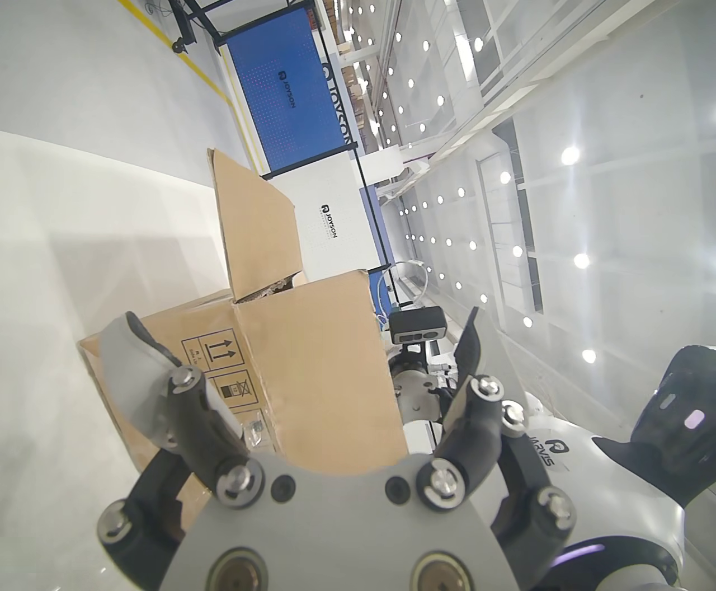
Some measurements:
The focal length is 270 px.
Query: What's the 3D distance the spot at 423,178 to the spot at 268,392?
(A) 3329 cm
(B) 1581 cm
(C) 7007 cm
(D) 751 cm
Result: D
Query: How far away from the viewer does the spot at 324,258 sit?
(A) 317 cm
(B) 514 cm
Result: A
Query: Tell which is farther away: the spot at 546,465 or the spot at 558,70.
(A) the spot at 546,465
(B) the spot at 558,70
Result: B
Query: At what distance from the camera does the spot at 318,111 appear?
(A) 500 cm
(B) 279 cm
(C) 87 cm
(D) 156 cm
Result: B
